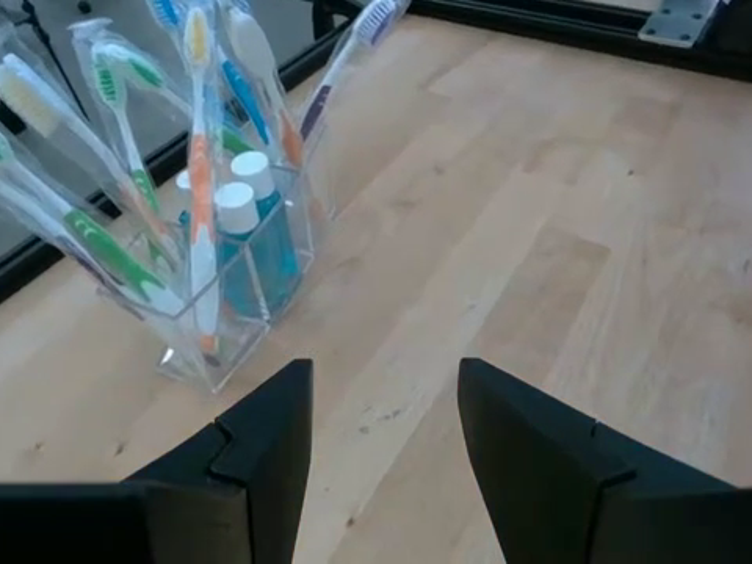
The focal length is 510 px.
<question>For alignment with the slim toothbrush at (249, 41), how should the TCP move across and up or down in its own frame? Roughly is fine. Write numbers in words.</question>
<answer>Left by fifty millimetres; up by eighty-two millimetres.</answer>
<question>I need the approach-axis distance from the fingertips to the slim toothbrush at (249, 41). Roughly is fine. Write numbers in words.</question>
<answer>One hundred fifty-seven millimetres.</answer>
